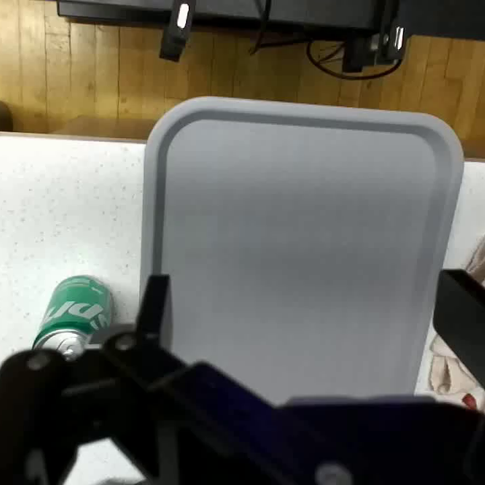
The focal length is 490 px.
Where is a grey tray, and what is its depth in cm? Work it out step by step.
Position in the image: (301, 192)
Opposite edges: (142, 241), (441, 265)
Size in pixels = sqrt((441 - 142)^2 + (265 - 241)^2) = 300 px
Actual size ≈ 30.4 cm
Distance = focal length * actual size / size in pixels = 490 * 30.4 / 300 = 49.7 cm
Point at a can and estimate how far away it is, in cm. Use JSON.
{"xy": [79, 312], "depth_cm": 39.4}
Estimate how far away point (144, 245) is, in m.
0.451
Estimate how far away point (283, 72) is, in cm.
130.4
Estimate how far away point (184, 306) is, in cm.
49.0
